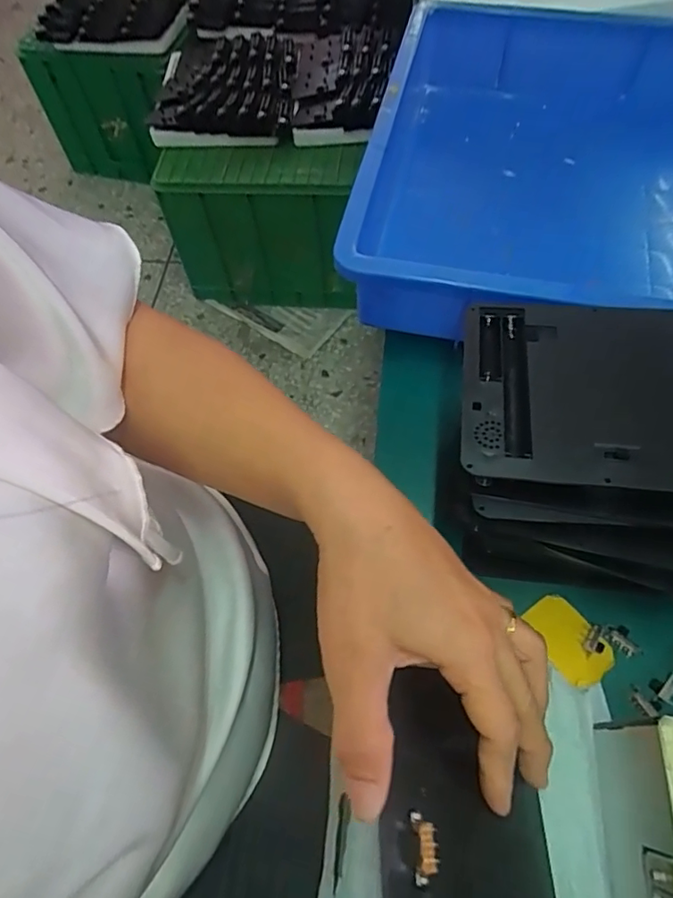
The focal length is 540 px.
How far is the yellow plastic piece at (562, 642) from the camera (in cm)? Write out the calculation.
Edge pixels: (533, 604), (601, 679)
True span ≈ 5.8 cm
Apparent span = sqrt((601 - 533)^2 + (679 - 604)^2) = 101 px
Distance from the camera = focal length * true span / apparent span = 540 * 5.8 / 101 = 31.0 cm
